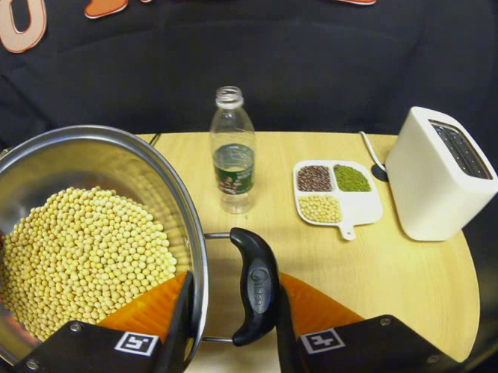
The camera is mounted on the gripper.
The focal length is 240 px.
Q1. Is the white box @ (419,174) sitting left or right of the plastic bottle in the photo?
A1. right

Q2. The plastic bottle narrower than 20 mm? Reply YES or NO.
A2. NO

